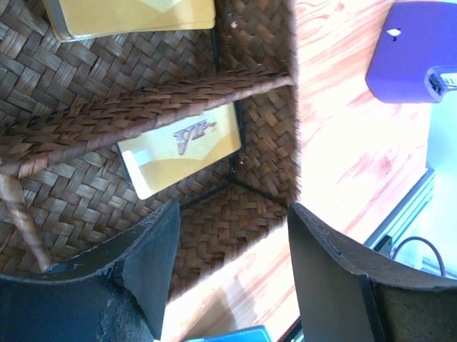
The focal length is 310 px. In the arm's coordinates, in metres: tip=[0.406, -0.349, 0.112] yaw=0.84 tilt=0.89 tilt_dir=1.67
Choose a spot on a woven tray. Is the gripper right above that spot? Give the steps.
Woven tray: at (30, 75)
Spot straight below the gripper: (163, 174)
Error right in the image ≈ -0.063 m
Error up in the image ≈ 0.059 m
Image right, in the arm's axes = (cos(yaw), sin(yaw)) = (cos(0.84), sin(0.84)) = (0.667, 0.745)
Image up, in the arm's axes = (-sin(yaw), cos(yaw)) = (-0.745, 0.667)
Move = error right * image right + error up * image up = -0.063 * (0.667, 0.745) + 0.059 * (-0.745, 0.667) = (-0.086, -0.008) m
Target = tip + move = (0.406, -0.349) + (-0.086, -0.008) = (0.320, -0.357) m
Length of the move = sqrt((-0.086)^2 + (-0.008)^2) = 0.086 m
Lined up (within 0.02 m)? 0.086 >= 0.02, so no
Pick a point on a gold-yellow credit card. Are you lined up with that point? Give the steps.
Gold-yellow credit card: at (173, 150)
Spot straight below the gripper: (163, 174)
Error right in the image ≈ 0.007 m
Error up in the image ≈ 0.014 m
Image right, in the arm's axes = (cos(yaw), sin(yaw)) = (cos(0.84), sin(0.84)) = (0.667, 0.745)
Image up, in the arm's axes = (-sin(yaw), cos(yaw)) = (-0.745, 0.667)
Move = error right * image right + error up * image up = 0.007 * (0.667, 0.745) + 0.014 * (-0.745, 0.667) = (-0.006, 0.015) m
Target = tip + move = (0.406, -0.349) + (-0.006, 0.015) = (0.400, -0.334) m
Length of the move = sqrt((-0.006)^2 + 0.015^2) = 0.016 m
Lined up (within 0.02 m)? 0.016 < 0.02, so yes
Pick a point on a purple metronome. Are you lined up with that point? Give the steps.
Purple metronome: at (453, 46)
Spot straight below the gripper: (163, 174)
Error right in the image ≈ 0.317 m
Error up in the image ≈ 0.097 m
Image right, in the arm's axes = (cos(yaw), sin(yaw)) = (cos(0.84), sin(0.84)) = (0.667, 0.745)
Image up, in the arm's axes = (-sin(yaw), cos(yaw)) = (-0.745, 0.667)
Move = error right * image right + error up * image up = 0.317 * (0.667, 0.745) + 0.097 * (-0.745, 0.667) = (0.139, 0.301) m
Target = tip + move = (0.406, -0.349) + (0.139, 0.301) = (0.545, -0.048) m
Length of the move = sqrt(0.139^2 + 0.301^2) = 0.332 m
Lined up (within 0.02 m)? 0.332 >= 0.02, so no
